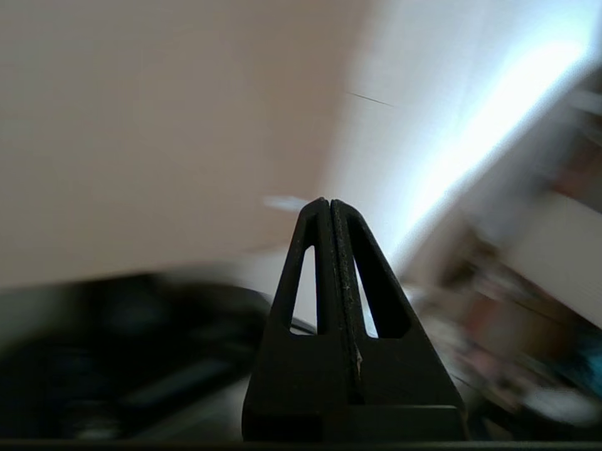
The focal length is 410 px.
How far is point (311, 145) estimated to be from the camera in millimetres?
607

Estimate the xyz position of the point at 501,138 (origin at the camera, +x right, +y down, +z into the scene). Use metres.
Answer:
(0.471, -0.205, 0.962)

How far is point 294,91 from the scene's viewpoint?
0.54m

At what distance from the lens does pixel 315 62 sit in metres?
0.54

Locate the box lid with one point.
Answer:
(111, 144)

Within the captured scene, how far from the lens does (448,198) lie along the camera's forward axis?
984 millimetres

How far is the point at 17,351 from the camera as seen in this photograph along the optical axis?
465mm

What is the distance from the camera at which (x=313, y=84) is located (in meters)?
0.55

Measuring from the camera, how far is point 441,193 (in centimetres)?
95.4

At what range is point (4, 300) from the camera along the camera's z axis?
1.438 ft
